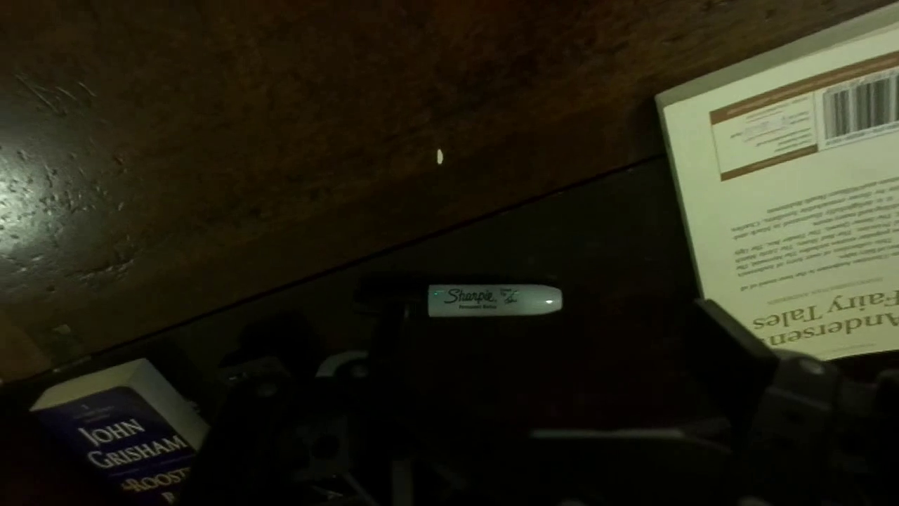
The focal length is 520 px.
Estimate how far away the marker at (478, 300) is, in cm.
33.9
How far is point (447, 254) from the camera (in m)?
0.34
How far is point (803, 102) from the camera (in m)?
0.24
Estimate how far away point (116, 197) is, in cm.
34.4
